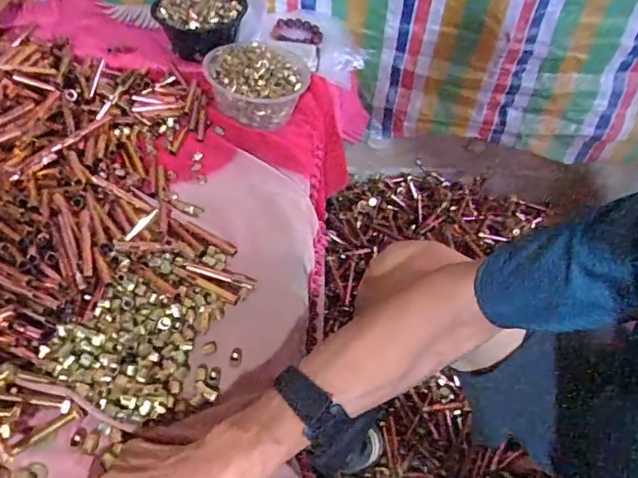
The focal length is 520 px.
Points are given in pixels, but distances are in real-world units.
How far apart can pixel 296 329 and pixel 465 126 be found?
32.50 inches

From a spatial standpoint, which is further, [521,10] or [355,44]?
[355,44]

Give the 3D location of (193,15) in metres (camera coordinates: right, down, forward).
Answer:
(-0.224, -0.398, 0.930)

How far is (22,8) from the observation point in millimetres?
1026

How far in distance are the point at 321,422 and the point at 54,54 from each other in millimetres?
724

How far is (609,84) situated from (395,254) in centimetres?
89.5

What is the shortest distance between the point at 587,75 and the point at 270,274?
90.5 centimetres

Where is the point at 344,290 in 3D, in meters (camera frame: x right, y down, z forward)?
(0.051, 0.103, 1.041)

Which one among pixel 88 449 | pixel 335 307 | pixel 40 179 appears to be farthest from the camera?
pixel 335 307

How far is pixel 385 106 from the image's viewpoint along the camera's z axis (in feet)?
4.13

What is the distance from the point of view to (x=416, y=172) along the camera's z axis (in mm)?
1464

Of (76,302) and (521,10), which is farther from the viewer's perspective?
(521,10)

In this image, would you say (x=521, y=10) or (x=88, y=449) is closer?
(x=88, y=449)

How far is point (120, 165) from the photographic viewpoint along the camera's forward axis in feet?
2.51

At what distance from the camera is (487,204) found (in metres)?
1.35

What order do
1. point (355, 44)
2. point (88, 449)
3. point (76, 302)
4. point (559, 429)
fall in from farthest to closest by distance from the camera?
point (355, 44) → point (559, 429) → point (76, 302) → point (88, 449)

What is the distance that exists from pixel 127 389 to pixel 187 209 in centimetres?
27.9

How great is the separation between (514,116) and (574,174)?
1.381 ft

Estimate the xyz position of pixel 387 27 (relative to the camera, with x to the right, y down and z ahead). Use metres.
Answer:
(0.147, -0.450, 1.110)

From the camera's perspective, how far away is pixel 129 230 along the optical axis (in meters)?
0.64

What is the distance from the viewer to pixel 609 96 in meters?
1.17

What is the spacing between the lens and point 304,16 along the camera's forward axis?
1.07 meters

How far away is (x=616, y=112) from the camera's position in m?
1.19
